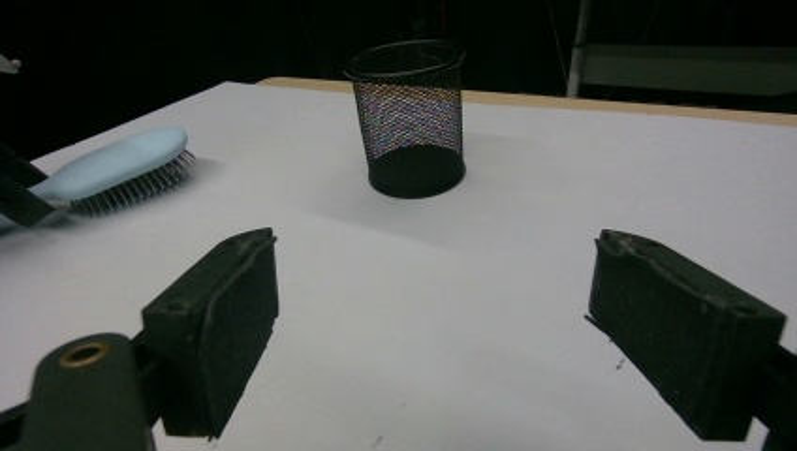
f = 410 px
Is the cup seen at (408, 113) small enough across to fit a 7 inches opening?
Yes.

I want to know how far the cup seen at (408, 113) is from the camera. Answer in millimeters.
Maybe 283 millimeters.

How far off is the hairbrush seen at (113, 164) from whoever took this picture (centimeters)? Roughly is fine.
The depth is 35 centimeters.

